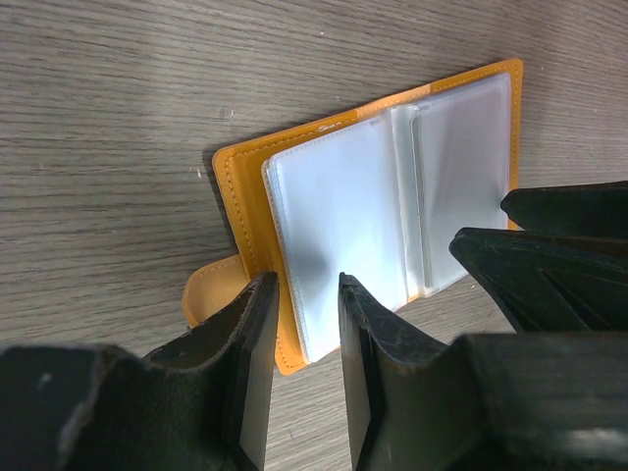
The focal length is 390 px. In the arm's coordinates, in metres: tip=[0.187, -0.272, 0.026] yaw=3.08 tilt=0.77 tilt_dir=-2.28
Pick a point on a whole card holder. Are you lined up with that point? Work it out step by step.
Whole card holder: pixel (369, 200)
Where the gripper would land if it went straight down: (304, 283)
Gap right in the picture: about 0.031 m
Gap up in the picture: about 0.030 m
Picture right, in the arm's axes = (cos(yaw), sin(yaw)) = (cos(3.08), sin(3.08)) = (-0.998, 0.062)
Picture up, in the arm's axes = (-sin(yaw), cos(yaw)) = (-0.062, -0.998)
Move = gap right * picture right + gap up * picture up = 0.031 * (-0.998, 0.062) + 0.030 * (-0.062, -0.998) = (-0.033, -0.028) m
Target = tip + move = (0.187, -0.272) + (-0.033, -0.028) = (0.154, -0.300) m
Length of the move = sqrt((-0.033)^2 + (-0.028)^2) = 0.043 m
Lined up (within 0.02 m)? 0.043 >= 0.02, so no
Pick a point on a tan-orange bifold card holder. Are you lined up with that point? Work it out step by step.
Tan-orange bifold card holder: pixel (240, 164)
Where the gripper would land if it went straight down: (304, 283)
Gap right in the picture: about -0.021 m
Gap up in the picture: about 0.047 m
Picture right, in the arm's axes = (cos(yaw), sin(yaw)) = (cos(3.08), sin(3.08)) = (-0.998, 0.062)
Picture up, in the arm's axes = (-sin(yaw), cos(yaw)) = (-0.062, -0.998)
Move = gap right * picture right + gap up * picture up = -0.021 * (-0.998, 0.062) + 0.047 * (-0.062, -0.998) = (0.018, -0.048) m
Target = tip + move = (0.187, -0.272) + (0.018, -0.048) = (0.205, -0.320) m
Length of the move = sqrt(0.018^2 + (-0.048)^2) = 0.051 m
Lined up (within 0.02 m)? 0.051 >= 0.02, so no
